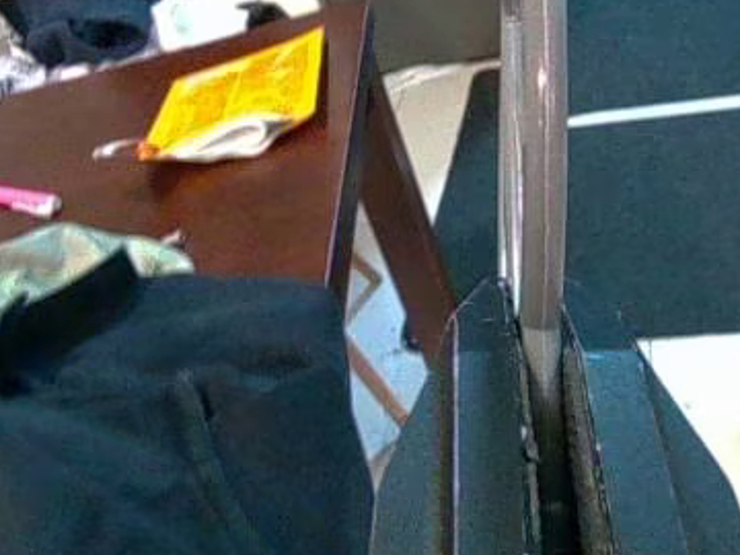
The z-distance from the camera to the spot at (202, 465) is 291 mm.
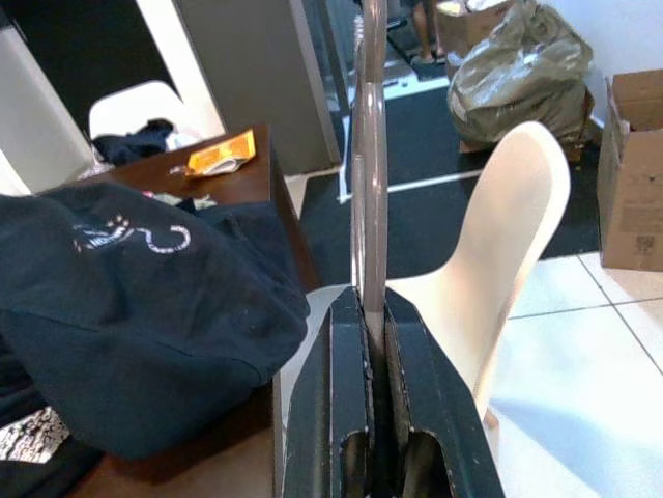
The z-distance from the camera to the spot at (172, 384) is 255 mm.
